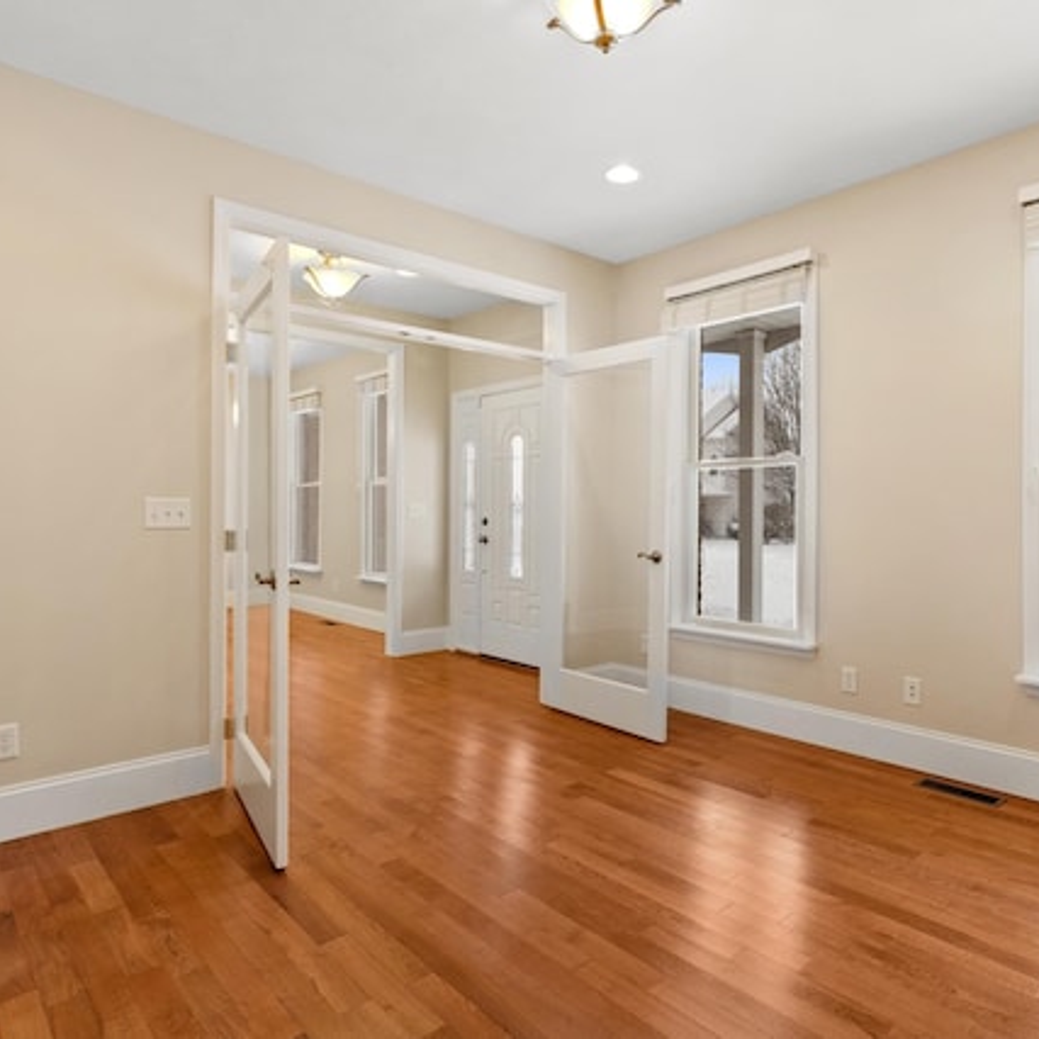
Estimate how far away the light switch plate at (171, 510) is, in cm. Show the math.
Opposite edges: (144, 513), (191, 513)
Actual size: about 20.0 cm
Size in the image = 191 - 144 = 47 px
Focal length: about 720 px
Depth = focal length * actual size / size in the image = 720 * 20.0 / 47 = 306.4 cm
